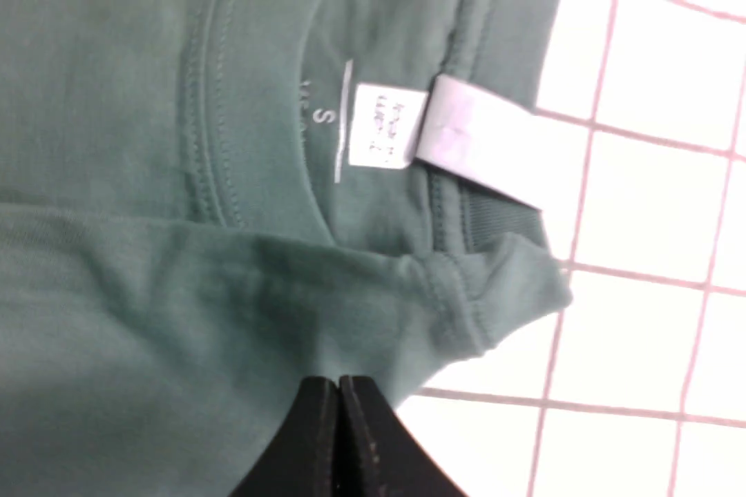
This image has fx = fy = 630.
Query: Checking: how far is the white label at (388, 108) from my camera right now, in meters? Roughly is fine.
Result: 0.16 m
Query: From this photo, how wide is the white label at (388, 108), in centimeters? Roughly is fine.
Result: 2 cm
